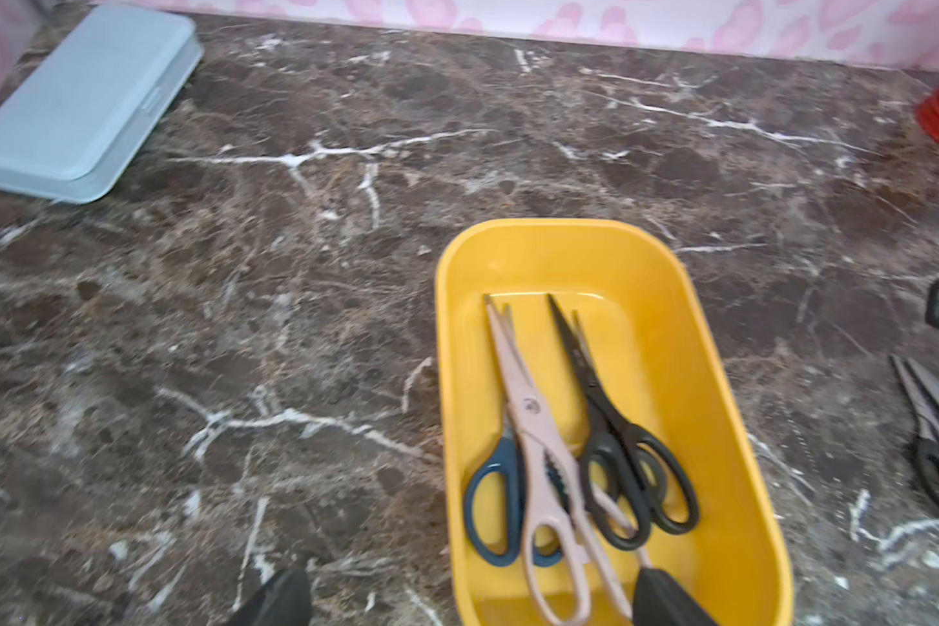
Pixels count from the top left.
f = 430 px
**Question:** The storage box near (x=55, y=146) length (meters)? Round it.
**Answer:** Approximately 0.20 meters.

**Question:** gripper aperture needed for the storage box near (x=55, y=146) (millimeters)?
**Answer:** Approximately 100 millimeters.

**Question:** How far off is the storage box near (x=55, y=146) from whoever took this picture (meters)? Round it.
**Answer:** Approximately 0.31 meters.

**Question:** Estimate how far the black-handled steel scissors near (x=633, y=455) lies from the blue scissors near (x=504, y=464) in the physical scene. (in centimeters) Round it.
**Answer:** Approximately 8 centimeters.

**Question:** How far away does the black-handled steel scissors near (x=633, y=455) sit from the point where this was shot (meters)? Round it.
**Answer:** Approximately 0.27 meters.

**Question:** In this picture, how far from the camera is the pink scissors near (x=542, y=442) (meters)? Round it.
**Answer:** Approximately 0.27 meters.

